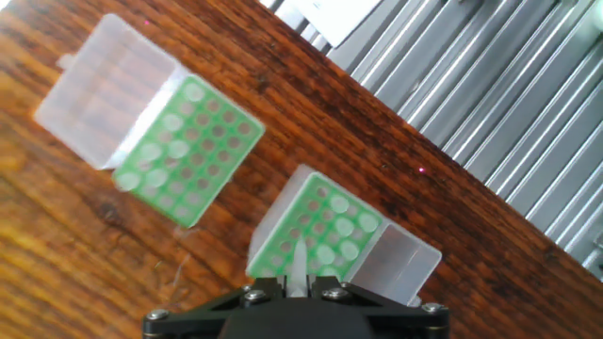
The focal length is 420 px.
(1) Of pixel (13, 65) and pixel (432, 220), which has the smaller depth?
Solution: pixel (13, 65)
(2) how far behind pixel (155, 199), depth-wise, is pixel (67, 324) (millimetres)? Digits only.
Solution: 140
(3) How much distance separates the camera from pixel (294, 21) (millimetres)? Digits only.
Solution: 527
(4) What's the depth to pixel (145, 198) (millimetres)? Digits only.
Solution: 398
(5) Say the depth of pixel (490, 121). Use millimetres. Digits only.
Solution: 577
